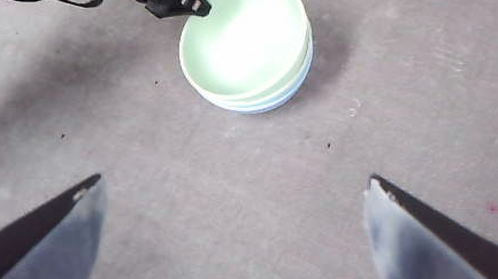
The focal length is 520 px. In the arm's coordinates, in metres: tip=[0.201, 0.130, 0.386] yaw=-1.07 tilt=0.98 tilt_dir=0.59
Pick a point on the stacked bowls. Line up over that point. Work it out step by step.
Stacked bowls: at (249, 47)
Spot straight below the gripper: below the image
Offset right in the image ≈ -0.026 m
Offset up in the image ≈ 0.302 m
Image right, in the arm's axes = (cos(yaw), sin(yaw)) = (cos(-1.07), sin(-1.07)) = (0.480, -0.877)
Image up, in the arm's axes = (-sin(yaw), cos(yaw)) = (0.877, 0.480)
Move = offset right × image right + offset up × image up = -0.026 × (0.480, -0.877) + 0.302 × (0.877, 0.480) = (0.252, 0.168) m
Goal = tip + move = (0.201, 0.130) + (0.252, 0.168) = (0.453, 0.298) m
Distance to move = √(0.252² + 0.168²) = 0.303 m
Lined up before moving (within 0.02 m)? 0.303 ≥ 0.02, so no
